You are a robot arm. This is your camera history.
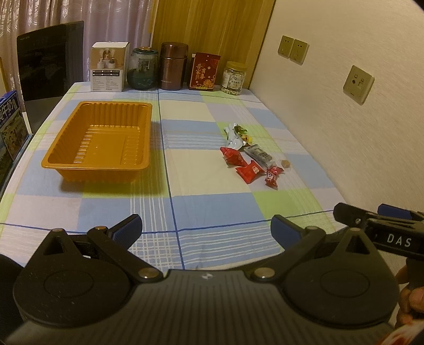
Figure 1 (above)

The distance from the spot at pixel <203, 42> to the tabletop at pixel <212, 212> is 73.6 centimeters.
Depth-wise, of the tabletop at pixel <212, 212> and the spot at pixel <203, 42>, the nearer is the tabletop at pixel <212, 212>.
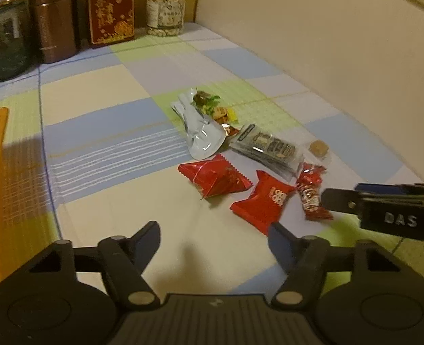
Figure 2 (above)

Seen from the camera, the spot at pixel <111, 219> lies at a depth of 22.6 centimeters.
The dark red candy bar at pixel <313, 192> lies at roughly 25.4 centimeters from the camera.
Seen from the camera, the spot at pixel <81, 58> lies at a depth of 45.3 centimeters.
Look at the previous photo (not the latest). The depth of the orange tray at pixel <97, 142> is 44.5 centimeters.
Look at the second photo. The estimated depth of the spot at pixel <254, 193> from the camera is 24.3 centimeters.
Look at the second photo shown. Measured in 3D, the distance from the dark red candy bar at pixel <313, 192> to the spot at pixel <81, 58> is 51.1 centimeters.
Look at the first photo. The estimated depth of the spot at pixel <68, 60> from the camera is 66.8 centimeters.
